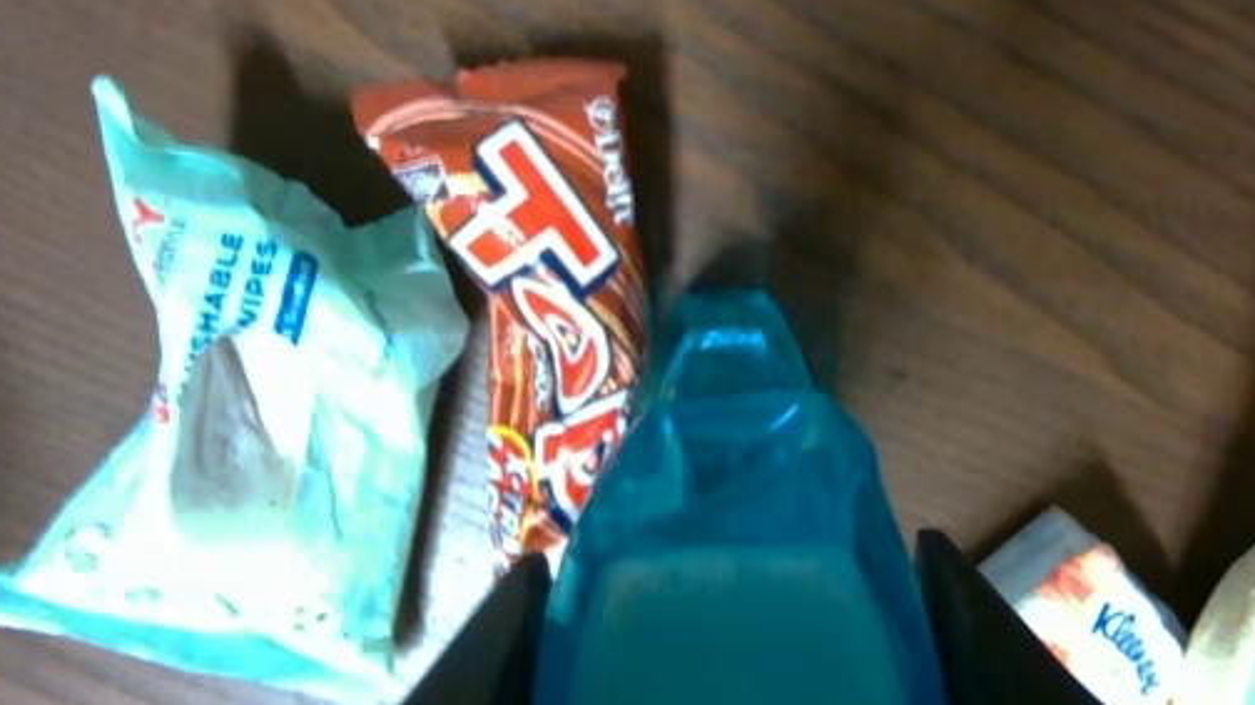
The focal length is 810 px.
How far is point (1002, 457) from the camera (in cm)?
19.5
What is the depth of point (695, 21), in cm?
18.2
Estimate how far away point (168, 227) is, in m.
0.151
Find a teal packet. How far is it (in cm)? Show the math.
Location: (215, 561)
Endpoints: (164, 661), (293, 183)
Apparent size = √((293 - 164)² + (661 - 183)²) = 495 px
True size ≈ 10.3 cm
Depth = focal length × true size / apparent size = 810 × 10.3 / 495 = 16.9 cm
